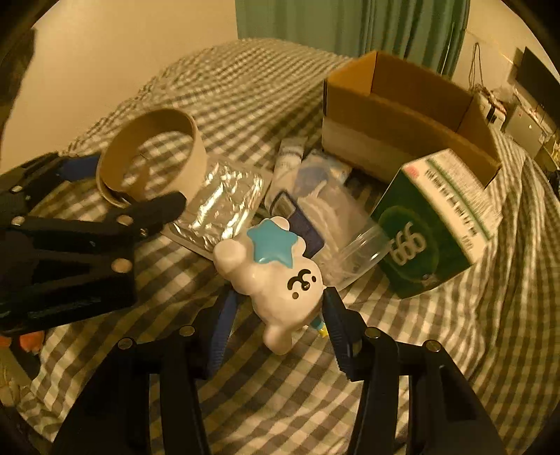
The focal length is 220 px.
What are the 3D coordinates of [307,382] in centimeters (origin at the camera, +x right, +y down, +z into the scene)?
(1.8, 9.7, 11.9)

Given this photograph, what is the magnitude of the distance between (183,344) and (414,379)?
87 mm

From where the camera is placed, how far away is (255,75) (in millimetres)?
374

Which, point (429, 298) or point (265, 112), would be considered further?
point (265, 112)

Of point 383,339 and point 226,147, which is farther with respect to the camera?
point 226,147

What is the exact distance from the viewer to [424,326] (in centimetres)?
13.4

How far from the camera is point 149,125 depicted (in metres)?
0.137

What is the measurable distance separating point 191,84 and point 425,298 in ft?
1.591

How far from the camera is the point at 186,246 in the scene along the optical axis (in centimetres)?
16.5

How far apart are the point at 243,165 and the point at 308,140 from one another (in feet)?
0.384

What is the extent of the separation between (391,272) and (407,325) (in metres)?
0.047

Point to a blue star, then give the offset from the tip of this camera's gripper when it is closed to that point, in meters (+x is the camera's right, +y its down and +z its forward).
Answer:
(273,243), offset (-0.005, -0.033, -0.020)

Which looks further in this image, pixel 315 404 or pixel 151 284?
pixel 151 284

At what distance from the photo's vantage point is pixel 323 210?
14.8 cm

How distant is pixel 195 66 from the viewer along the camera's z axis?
13.69 inches

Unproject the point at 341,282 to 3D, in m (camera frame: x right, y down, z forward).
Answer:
(0.039, 0.030, 0.132)

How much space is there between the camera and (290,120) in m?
0.271

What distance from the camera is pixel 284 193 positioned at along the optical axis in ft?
0.496
